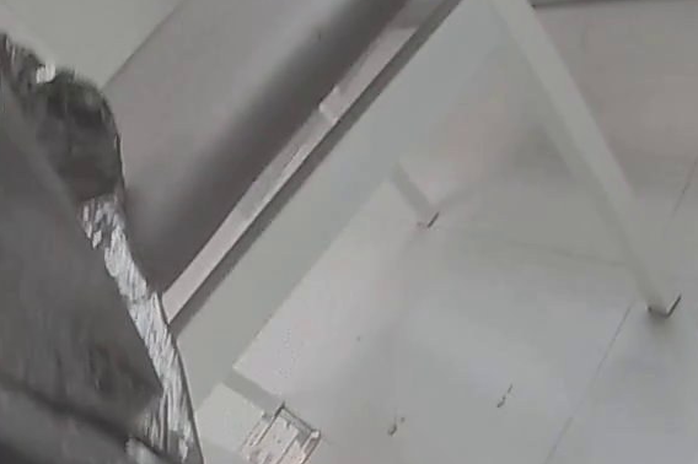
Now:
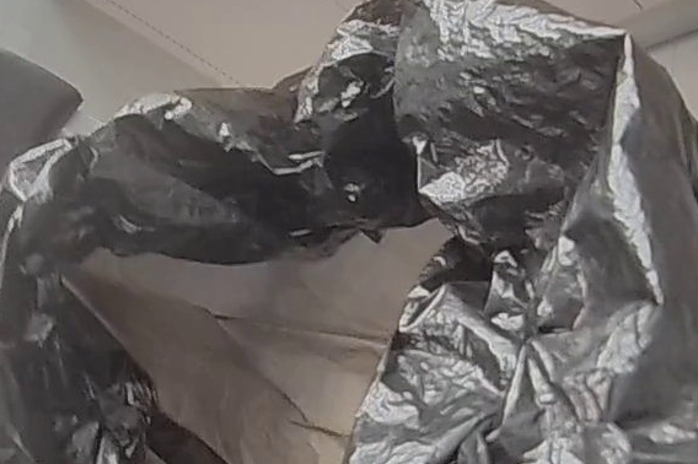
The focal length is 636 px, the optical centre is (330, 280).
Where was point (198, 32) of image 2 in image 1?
out of view
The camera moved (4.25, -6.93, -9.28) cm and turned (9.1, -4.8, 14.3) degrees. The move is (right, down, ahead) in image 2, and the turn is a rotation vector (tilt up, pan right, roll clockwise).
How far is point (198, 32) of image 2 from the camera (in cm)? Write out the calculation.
In image 1: out of view, so can't triangulate
Depth ≈ 113.3 cm
